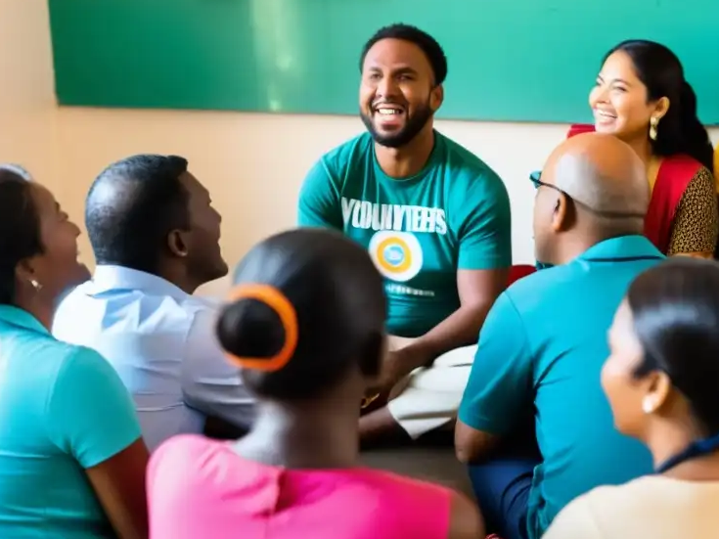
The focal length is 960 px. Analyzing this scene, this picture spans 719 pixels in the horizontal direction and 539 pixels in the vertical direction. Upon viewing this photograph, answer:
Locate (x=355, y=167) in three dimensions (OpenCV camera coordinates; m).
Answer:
(-0.01, -0.27, 2.54)

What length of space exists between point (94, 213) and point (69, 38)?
2.28m

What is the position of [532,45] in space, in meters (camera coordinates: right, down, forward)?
(0.55, -0.71, 3.02)

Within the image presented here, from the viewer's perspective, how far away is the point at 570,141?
1.75 m

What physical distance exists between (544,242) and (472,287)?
2.22 ft

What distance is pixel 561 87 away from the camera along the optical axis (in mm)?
3012

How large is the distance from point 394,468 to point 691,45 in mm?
1576

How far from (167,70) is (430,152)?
1.50 metres

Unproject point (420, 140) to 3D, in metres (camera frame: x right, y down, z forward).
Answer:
(0.16, -0.33, 2.47)

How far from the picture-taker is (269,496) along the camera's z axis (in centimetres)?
102

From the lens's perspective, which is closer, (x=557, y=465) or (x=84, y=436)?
(x=84, y=436)

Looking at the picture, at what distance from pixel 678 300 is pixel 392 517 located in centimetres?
40

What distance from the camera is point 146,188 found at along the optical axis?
5.77 feet

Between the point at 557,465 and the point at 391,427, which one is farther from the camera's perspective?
the point at 391,427

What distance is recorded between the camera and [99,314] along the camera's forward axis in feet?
5.54

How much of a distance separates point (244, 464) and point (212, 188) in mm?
2717

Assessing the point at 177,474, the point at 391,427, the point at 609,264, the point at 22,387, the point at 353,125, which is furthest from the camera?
the point at 353,125

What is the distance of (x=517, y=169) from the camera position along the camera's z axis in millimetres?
3163

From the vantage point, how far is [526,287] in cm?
158

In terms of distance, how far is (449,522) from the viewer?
3.50ft

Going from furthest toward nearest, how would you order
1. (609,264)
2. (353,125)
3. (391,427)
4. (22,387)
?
(353,125) → (391,427) → (609,264) → (22,387)

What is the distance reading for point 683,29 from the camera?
282cm

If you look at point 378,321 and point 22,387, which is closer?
point 378,321
